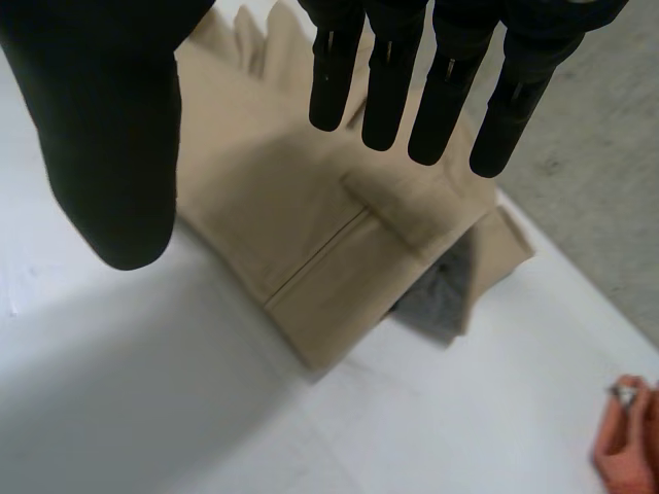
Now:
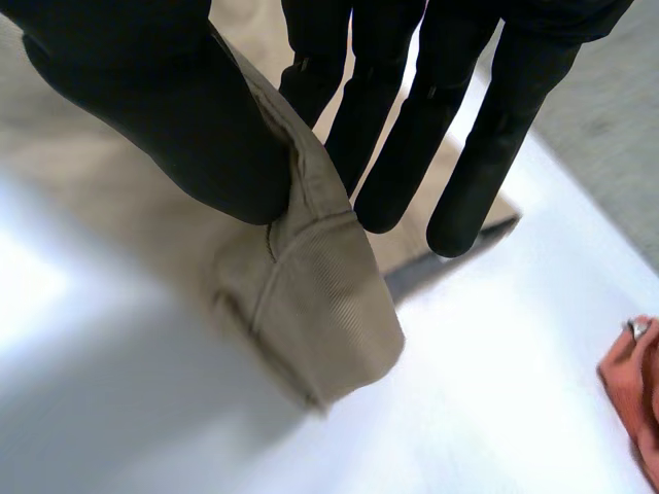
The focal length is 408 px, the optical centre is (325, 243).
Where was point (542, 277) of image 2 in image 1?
[511, 339]
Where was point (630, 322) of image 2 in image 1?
[613, 386]
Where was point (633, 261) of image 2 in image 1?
[603, 308]
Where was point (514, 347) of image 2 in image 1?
[486, 445]
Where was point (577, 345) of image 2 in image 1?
[562, 426]
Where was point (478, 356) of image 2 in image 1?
[438, 469]
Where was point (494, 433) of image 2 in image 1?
out of view
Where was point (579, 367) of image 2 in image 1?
[569, 457]
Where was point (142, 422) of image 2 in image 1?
out of view
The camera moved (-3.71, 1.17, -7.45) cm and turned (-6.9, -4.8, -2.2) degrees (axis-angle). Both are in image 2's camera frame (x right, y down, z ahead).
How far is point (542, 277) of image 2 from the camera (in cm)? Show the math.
Same point in image 1: (511, 339)
Lens distortion: small
With the camera's turn undone = (511, 339) rotated by (6.9, 4.8, 2.2) degrees = (546, 299)
Disparity in y = 299 - 277 = 22 px
Pixels from centre = 299 - 243 = 56 px
Depth = (focal length * move down - pixels from centre * move ahead) / disparity = (408 * 1.17 - 56 * (-7.45)) / 22 = (477.36 - (-417.2)) / 22 = 894.56 / 22 = 40.7 cm
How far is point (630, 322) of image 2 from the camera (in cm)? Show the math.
Same point in image 1: (613, 386)
Lens distortion: small
With the camera's turn undone = (613, 386) rotated by (6.9, 4.8, 2.2) degrees = (650, 352)
Disparity in y = 352 - 322 = 30 px
Pixels from centre = 352 - 243 = 109 px
Depth = (focal length * move down - pixels from centre * move ahead) / disparity = (408 * 1.17 - 109 * (-7.45)) / 30 = (477.36 - (-812.05)) / 30 = 1289.41 / 30 = 43.0 cm
